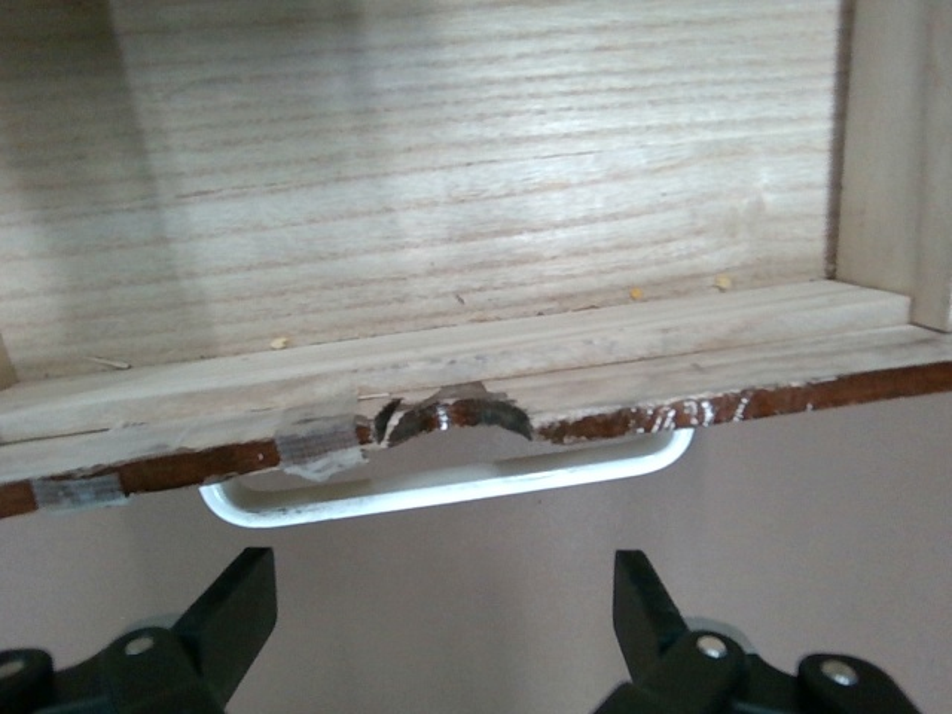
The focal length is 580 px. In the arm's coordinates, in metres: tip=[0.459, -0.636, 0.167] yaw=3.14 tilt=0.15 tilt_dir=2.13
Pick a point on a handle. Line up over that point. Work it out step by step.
Handle: pixel (446, 484)
Spot straight below the gripper: (441, 490)
Error right in the picture ≈ 0.002 m
Error up in the picture ≈ 0.014 m
Picture right, in the arm's axes = (cos(yaw), sin(yaw)) = (cos(3.14), sin(3.14)) = (-1.000, 0.002)
Picture up, in the arm's axes = (-sin(yaw), cos(yaw)) = (-0.002, -1.000)
Move = error right × picture right + error up × picture up = 0.002 × (-1.000, 0.002) + 0.014 × (-0.002, -1.000) = (-0.002, -0.014) m
Target = tip + move = (0.459, -0.636) + (-0.002, -0.014) = (0.457, -0.650) m
Distance to move = √((-0.002)² + (-0.014)²) = 0.014 m
Lined up already (within 0.02 m)? 0.014 < 0.02, so yes
